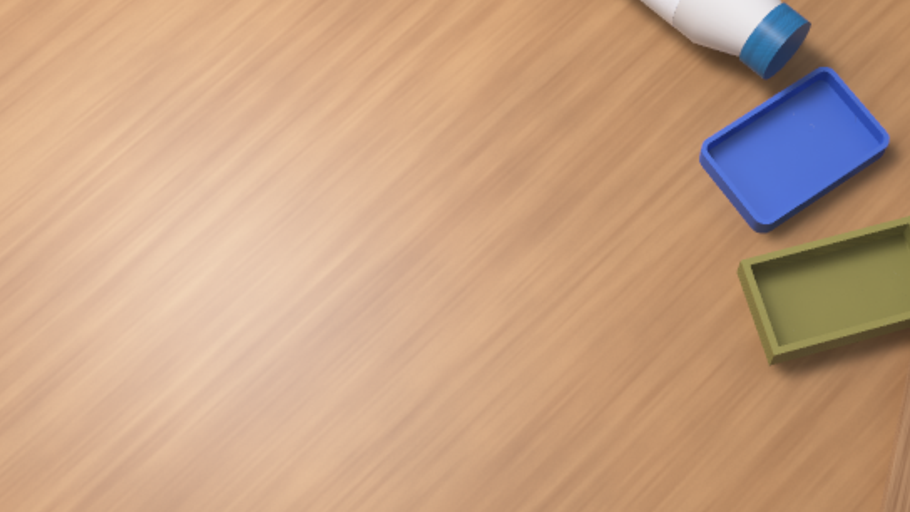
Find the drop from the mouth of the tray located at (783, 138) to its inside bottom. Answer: 0.8 cm.
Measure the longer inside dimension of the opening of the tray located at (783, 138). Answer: 6.4 cm.
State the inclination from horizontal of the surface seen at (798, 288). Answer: 0 deg.
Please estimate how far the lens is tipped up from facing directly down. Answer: 21 deg.
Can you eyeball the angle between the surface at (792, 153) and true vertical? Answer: 90 deg.
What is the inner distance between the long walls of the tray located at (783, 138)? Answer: 4.0 cm.
